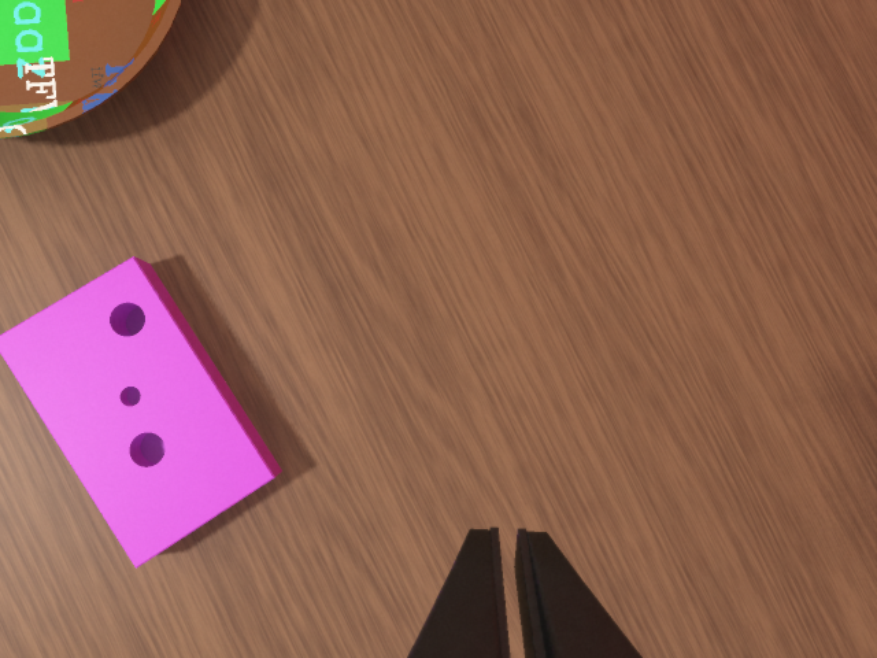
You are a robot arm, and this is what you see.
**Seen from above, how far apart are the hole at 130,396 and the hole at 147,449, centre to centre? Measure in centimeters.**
1.9 centimetres

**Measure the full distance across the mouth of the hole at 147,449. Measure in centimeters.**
1.2 centimetres

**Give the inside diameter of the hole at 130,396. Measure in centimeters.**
0.7 centimetres

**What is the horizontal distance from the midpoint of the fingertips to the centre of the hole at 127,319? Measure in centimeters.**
11.7 centimetres

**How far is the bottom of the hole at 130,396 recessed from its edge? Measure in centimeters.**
0.5 centimetres

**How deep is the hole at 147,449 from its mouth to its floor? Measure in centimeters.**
0.9 centimetres

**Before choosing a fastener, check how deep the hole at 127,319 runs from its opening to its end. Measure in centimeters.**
1.3 centimetres

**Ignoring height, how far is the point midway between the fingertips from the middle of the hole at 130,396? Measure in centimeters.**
10.7 centimetres

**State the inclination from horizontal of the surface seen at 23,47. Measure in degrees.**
0 degrees

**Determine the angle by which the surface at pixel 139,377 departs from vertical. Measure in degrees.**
90 degrees

